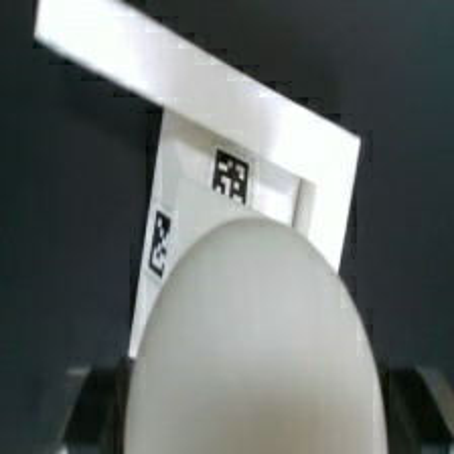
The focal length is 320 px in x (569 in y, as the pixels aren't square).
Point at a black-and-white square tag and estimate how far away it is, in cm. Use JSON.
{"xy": [230, 175], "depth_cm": 18.4}
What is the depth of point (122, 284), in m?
0.196
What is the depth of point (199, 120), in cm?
16.4
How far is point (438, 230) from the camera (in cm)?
21.5
